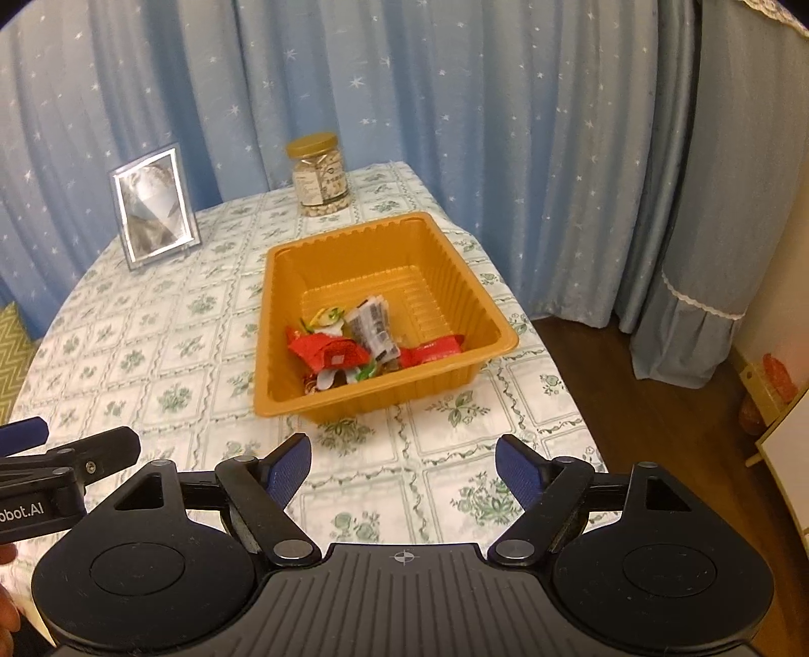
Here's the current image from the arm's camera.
Against the orange tray near (403, 259), is the gold lid down or up in the picture?
a: down
b: up
b
Compared with 9 cm, is the orange tray near (403, 259) narrower?
a: Yes
b: No
b
